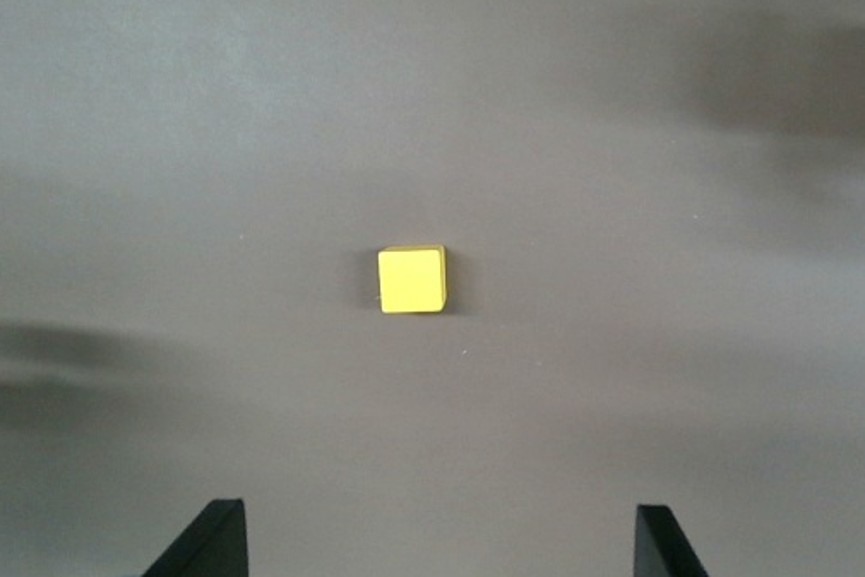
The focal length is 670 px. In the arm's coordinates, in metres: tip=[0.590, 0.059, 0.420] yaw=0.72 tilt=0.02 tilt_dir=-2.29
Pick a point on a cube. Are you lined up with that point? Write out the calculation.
Cube: pixel (411, 281)
Where the gripper would land: (482, 291)
Gap right in the picture ≈ -0.055 m
Gap up in the picture ≈ 0.016 m
Picture right, in the arm's axes = (cos(yaw), sin(yaw)) = (cos(0.72), sin(0.72)) = (0.752, 0.659)
Picture up, in the arm's axes = (-sin(yaw), cos(yaw)) = (-0.659, 0.752)
Move = gap right * picture right + gap up * picture up = -0.055 * (0.752, 0.659) + 0.016 * (-0.659, 0.752) = (-0.052, -0.024) m
Target = tip + move = (0.590, 0.059) + (-0.052, -0.024) = (0.538, 0.035) m
Distance to move = sqrt((-0.052)^2 + (-0.024)^2) = 0.057 m
Lined up (within 0.02 m)? 0.057 >= 0.02, so no
